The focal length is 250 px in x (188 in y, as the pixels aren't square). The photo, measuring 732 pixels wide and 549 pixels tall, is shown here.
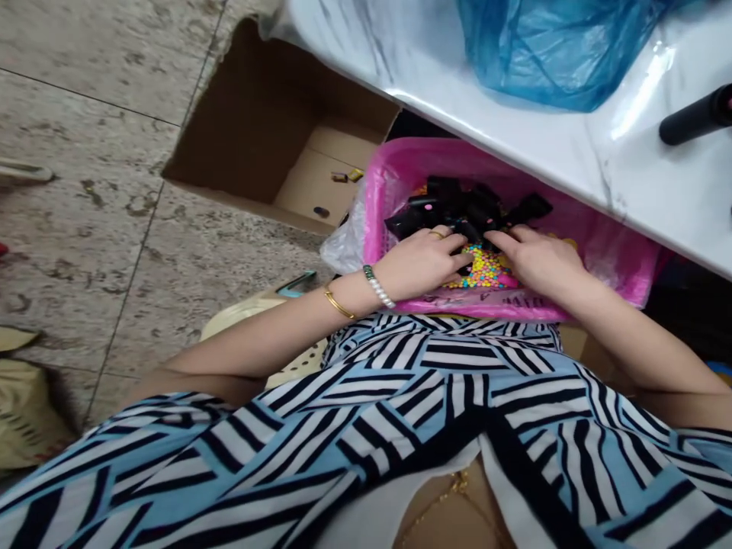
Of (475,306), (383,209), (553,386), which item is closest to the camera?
(553,386)

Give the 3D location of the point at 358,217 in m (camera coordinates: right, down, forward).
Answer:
(-0.007, -0.086, 0.308)

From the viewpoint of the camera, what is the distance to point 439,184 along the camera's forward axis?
30.3cm

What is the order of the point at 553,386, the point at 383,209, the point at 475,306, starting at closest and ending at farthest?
the point at 553,386
the point at 475,306
the point at 383,209

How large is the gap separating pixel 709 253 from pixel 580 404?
8.29 inches

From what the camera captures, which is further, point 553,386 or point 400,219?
point 400,219

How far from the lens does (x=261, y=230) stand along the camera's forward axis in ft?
3.313

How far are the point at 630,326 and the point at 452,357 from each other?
0.202m

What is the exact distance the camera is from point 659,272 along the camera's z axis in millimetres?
446

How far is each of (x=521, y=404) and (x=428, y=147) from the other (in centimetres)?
32.9

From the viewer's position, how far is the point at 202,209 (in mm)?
1042

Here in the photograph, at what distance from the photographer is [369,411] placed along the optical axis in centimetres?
16.8

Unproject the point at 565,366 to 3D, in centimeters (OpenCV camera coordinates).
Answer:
(16.3, 10.7, 16.8)

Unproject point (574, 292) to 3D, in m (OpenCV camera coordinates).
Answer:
(0.208, 0.026, 0.200)

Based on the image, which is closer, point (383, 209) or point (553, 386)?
point (553, 386)

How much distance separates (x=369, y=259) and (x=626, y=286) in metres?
0.333

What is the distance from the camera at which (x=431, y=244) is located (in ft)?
0.889

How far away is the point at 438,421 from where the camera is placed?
15.2 centimetres

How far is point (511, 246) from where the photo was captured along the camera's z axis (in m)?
0.240

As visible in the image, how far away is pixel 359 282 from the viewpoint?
0.273 meters

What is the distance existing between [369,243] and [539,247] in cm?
19.3

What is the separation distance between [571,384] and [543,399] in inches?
1.29
